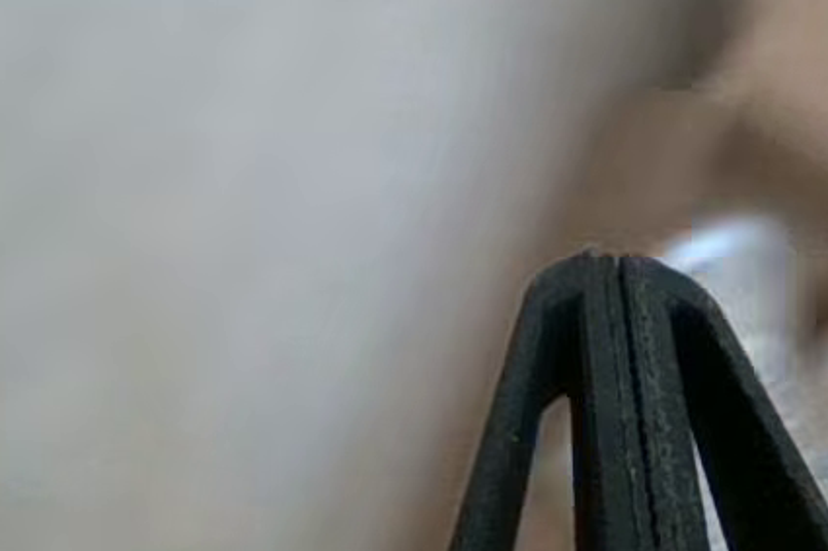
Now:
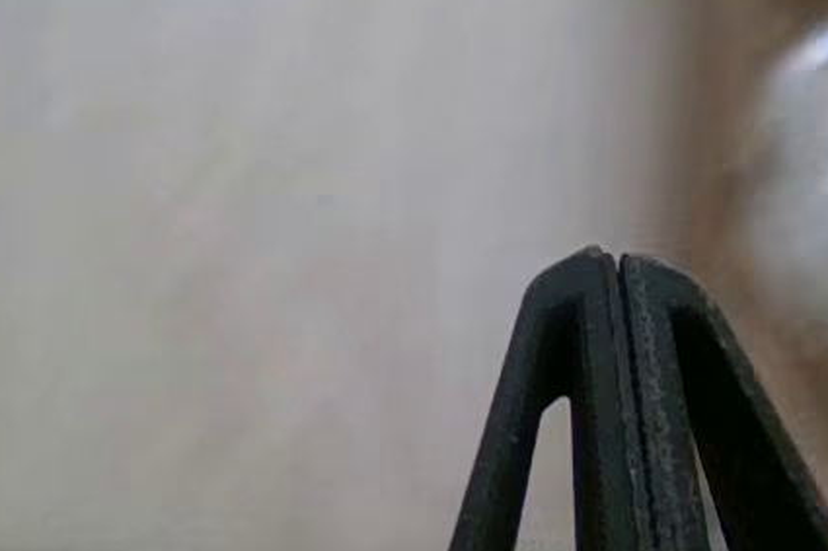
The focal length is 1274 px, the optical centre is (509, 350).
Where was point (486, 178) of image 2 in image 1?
[304, 264]
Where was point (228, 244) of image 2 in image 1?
out of view
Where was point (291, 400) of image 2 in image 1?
[10, 449]
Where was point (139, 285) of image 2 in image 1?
out of view
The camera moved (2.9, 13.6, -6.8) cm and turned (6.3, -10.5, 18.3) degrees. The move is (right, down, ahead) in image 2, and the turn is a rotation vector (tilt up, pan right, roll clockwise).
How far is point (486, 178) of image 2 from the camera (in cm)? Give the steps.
Match in image 1: (304, 264)
Lens distortion: small
Without the rotation = (304, 264) rotated by (-6.3, 10.5, -18.3) degrees = (541, 434)
Disparity in y = 434 − 178 = 256 px
Pixels from centre = 434 − 350 = 84 px
Depth = (focal length × move down − pixels from centre × move ahead) ÷ disparity = (1274 × 13.6 − 84 × (-6.8)) ÷ 256 = (17326.4 − (-571.2)) ÷ 256 = 17897.6 ÷ 256 = 69.9 cm
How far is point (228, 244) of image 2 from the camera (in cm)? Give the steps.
Match in image 1: out of view, so can't triangulate
Estimated depth ≈ 66.6 cm
